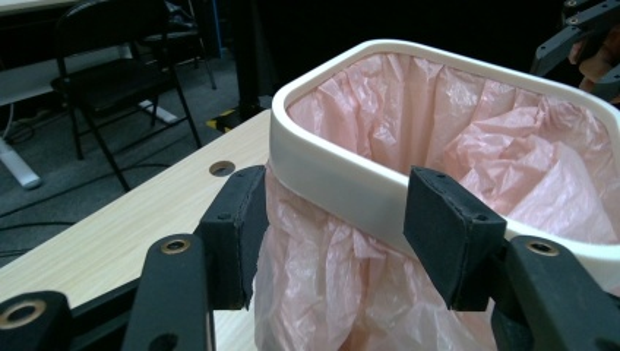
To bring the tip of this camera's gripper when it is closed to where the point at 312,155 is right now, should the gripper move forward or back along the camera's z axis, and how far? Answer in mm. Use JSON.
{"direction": "forward", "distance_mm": 28}

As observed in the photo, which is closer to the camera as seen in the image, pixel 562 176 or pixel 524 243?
pixel 524 243

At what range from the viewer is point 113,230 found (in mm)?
491

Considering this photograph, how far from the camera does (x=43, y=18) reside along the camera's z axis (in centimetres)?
150.9

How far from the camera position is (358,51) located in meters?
0.236

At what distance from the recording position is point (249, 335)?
375 millimetres

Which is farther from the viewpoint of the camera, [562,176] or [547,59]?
[547,59]

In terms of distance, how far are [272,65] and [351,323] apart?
1765 millimetres

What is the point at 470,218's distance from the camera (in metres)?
0.072

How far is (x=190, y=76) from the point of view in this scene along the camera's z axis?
2460mm

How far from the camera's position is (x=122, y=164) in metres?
1.619

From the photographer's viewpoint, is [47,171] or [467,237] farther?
[47,171]

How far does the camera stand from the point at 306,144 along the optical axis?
141mm

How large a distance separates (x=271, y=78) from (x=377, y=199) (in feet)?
5.887

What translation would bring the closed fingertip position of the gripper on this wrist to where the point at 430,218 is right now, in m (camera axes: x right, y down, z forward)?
(0.024, 0.004, -0.026)

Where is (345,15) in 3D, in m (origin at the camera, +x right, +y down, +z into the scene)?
(0.151, -0.670, 1.322)

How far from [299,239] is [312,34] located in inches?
58.46

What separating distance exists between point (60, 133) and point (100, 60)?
0.512 metres

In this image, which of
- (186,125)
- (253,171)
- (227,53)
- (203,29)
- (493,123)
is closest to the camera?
(253,171)

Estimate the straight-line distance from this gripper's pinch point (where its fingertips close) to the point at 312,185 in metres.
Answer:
0.037

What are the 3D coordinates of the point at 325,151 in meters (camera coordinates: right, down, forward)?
(0.007, -0.010, 0.135)

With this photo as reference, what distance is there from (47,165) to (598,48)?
80.74 inches

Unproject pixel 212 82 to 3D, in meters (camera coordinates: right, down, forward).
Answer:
(-0.712, -0.683, 2.326)

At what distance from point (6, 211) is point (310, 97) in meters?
1.746

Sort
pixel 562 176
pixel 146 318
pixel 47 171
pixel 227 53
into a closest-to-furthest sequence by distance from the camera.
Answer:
pixel 146 318, pixel 562 176, pixel 47 171, pixel 227 53

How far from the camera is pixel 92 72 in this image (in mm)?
1441

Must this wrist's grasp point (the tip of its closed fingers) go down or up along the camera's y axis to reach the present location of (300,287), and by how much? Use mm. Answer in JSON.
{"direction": "down", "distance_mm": 47}
